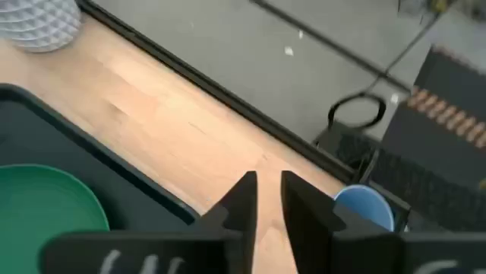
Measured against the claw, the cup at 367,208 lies right.
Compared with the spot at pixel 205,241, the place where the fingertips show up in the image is higher.
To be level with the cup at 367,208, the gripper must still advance 6.0 in.
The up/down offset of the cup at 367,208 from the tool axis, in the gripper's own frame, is 5.0 in down.
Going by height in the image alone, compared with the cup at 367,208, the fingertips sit higher.
